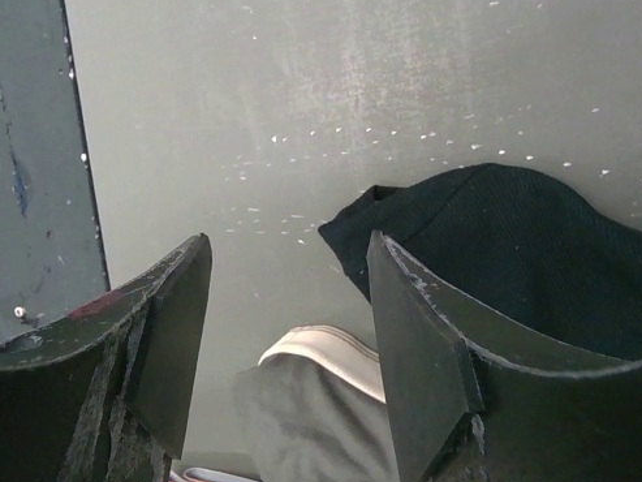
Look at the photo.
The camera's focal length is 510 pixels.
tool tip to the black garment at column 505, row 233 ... 11.6 centimetres
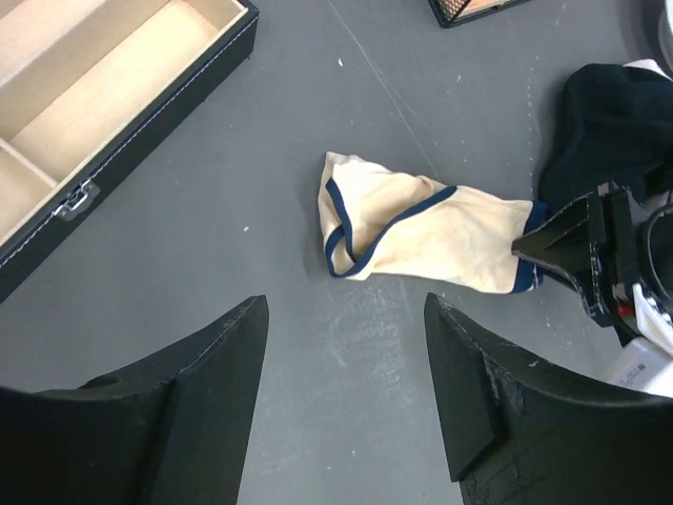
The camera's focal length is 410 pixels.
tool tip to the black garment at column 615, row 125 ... 36.6 centimetres
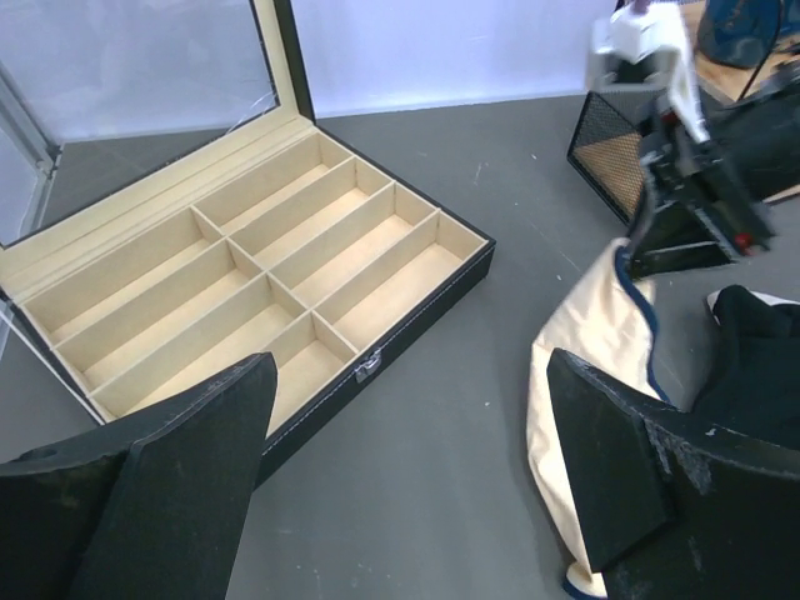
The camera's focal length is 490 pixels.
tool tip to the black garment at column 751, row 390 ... 37.4 centimetres
